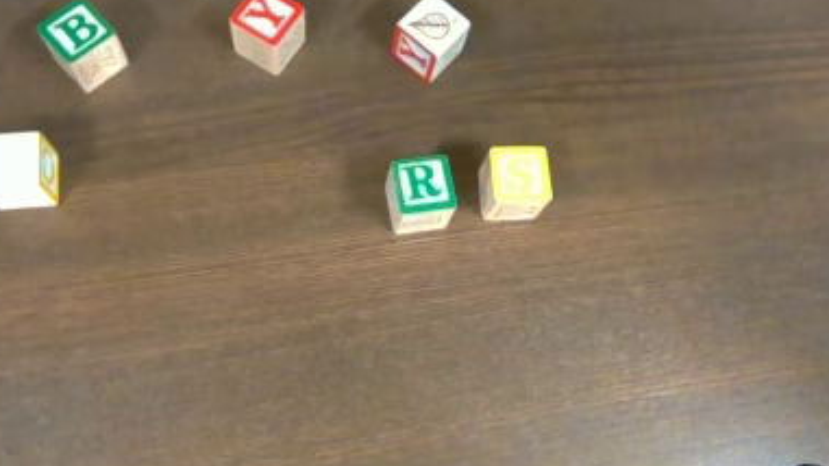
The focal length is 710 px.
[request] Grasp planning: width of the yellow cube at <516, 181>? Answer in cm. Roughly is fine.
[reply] 4
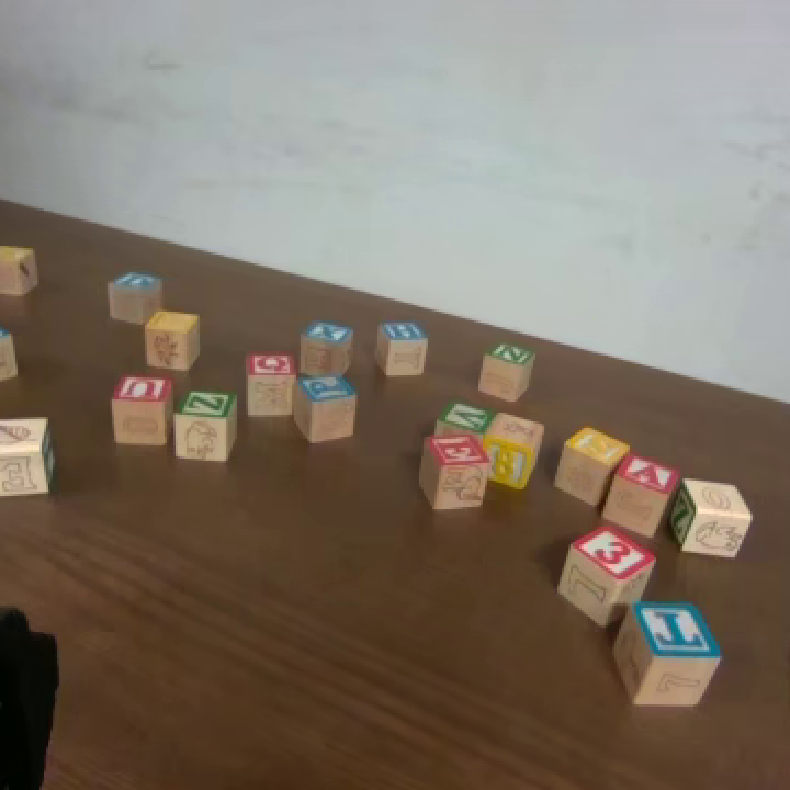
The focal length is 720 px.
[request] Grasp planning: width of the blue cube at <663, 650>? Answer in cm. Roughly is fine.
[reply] 4
